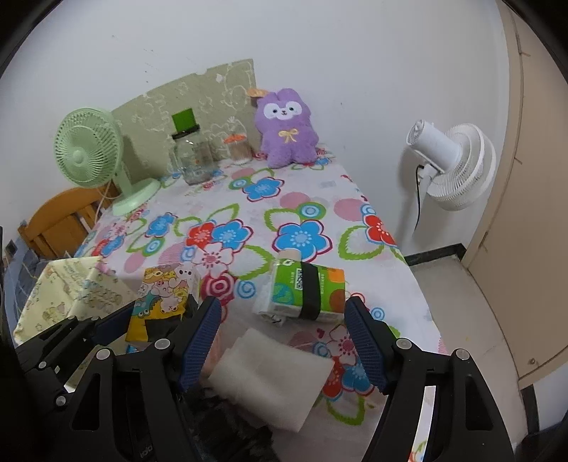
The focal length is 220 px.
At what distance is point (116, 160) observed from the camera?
0.374 m

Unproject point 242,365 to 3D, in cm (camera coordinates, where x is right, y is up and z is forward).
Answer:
(-3.3, -10.2, 16.2)

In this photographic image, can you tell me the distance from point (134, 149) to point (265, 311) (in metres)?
0.666

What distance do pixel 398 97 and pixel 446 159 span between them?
0.243 metres

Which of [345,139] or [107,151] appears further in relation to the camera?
[345,139]

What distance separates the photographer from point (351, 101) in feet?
1.669

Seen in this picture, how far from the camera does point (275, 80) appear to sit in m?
0.461

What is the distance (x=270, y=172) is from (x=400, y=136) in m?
0.467

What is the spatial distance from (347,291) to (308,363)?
3.71 inches

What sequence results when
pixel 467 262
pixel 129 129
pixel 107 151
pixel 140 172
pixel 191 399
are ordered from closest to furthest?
pixel 191 399, pixel 107 151, pixel 129 129, pixel 140 172, pixel 467 262

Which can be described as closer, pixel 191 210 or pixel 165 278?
pixel 165 278

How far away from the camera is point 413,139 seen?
466 mm

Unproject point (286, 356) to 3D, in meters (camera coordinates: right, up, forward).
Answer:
(0.004, -0.096, 0.168)

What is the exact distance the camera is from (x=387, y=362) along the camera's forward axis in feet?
0.185

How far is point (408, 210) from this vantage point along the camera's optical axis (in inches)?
31.05

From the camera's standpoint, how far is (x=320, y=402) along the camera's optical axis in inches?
5.89

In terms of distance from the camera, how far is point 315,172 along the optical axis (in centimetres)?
44.3

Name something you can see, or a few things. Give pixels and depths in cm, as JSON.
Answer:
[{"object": "green tissue pack", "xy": [305, 291], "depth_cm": 19.2}, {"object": "white foam sheet", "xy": [270, 377], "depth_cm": 15.3}]
